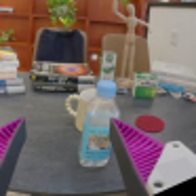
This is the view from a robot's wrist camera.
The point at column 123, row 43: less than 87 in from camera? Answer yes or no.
yes

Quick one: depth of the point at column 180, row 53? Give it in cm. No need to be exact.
roughly 115 cm

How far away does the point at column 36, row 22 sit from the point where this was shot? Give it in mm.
roughly 2383 mm

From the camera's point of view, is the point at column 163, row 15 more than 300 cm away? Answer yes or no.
no

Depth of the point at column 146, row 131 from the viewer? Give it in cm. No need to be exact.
roughly 47 cm

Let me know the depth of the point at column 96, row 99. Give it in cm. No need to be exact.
roughly 30 cm

